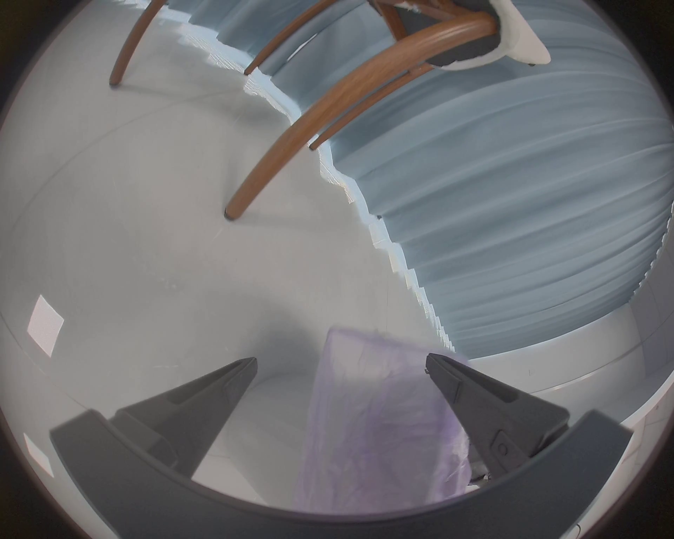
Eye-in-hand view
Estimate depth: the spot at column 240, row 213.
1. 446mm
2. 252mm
2
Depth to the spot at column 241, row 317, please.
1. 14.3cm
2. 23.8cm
2
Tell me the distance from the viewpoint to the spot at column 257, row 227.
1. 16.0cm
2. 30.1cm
2
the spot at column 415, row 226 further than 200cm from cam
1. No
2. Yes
1
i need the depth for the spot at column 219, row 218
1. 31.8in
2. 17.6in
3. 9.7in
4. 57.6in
3
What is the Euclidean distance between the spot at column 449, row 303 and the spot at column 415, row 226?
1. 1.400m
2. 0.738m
2
